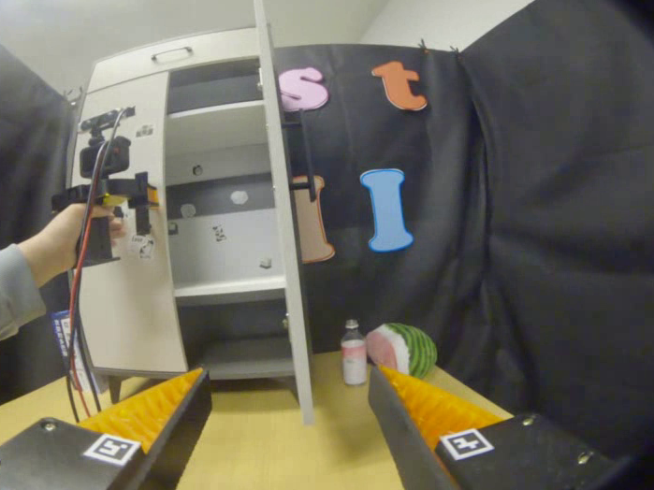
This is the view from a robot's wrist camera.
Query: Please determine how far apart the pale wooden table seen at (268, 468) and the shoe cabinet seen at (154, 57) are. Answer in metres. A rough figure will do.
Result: Just about 1.06 m.
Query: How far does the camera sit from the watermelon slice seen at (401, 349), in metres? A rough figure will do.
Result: Estimated at 0.67 m.
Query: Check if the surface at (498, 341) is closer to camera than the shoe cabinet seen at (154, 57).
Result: no
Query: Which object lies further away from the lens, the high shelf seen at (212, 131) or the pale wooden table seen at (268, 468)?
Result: The high shelf sits farther back.
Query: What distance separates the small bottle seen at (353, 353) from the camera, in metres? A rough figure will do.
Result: 0.71 m, roughly.
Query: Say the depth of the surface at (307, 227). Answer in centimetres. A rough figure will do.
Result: It's roughly 95 cm from the lens.
